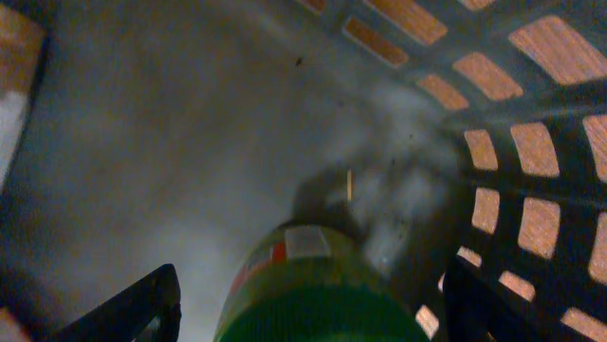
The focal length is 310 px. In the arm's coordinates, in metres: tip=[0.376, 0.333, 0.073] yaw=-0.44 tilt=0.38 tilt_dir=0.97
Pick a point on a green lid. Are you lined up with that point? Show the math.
Green lid: at (317, 313)
Spot straight below the gripper: (301, 280)
Error right in the image ≈ 0.003 m
Error up in the image ≈ 0.003 m
Image right, in the arm's axes = (cos(yaw), sin(yaw)) = (cos(-0.44), sin(-0.44)) = (0.905, -0.426)
Image up, in the arm's axes = (-sin(yaw), cos(yaw)) = (0.426, 0.905)
Move = error right × image right + error up × image up = 0.003 × (0.905, -0.426) + 0.003 × (0.426, 0.905) = (0.004, 0.001) m
Goal = tip + move = (0.376, 0.333) + (0.004, 0.001) = (0.380, 0.334) m
Length of the move = √(0.004² + 0.001²) = 0.004 m
Lined up (within 0.02 m)? 0.004 < 0.02, so yes
